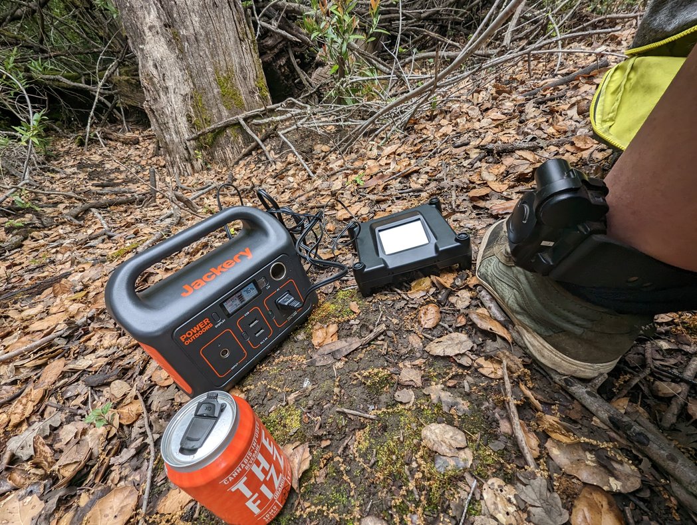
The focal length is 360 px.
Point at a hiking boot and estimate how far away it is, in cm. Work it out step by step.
Pixel: (554, 314)
Edges: (477, 257), (617, 361)
Size in the image = sqrt((617 - 477)^2 + (361 - 257)^2) = 174 px
Real size ≈ 17.7 cm
Distance = focal length * real size / size in the image = 360 * 17.7 / 174 = 36.6 cm
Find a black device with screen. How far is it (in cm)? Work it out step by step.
Pixel: (407, 246)
Edges: (354, 264), (467, 233)
Size in the image = sqrt((467 - 354)^2 + (264 - 233)^2) = 117 px
Real size ≈ 15.3 cm
Distance = focal length * real size / size in the image = 360 * 15.3 / 117 = 47.1 cm
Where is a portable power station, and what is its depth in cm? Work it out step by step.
Pixel: (216, 300)
Edges: (134, 337), (300, 262)
Size in the image = sqrt((300 - 134)^2 + (337 - 262)^2) = 182 px
Real size ≈ 19.3 cm
Distance = focal length * real size / size in the image = 360 * 19.3 / 182 = 38.2 cm
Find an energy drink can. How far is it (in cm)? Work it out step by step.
Pixel: (227, 460)
Edges: (181, 409), (276, 514)
Size in the image = sqrt((276 - 181)^2 + (514 - 409)^2) = 142 px
Real size ≈ 11.0 cm
Distance = focal length * real size / size in the image = 360 * 11.0 / 142 = 27.9 cm
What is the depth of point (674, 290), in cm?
30.3
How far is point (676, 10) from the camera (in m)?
0.367
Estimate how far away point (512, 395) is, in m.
0.351
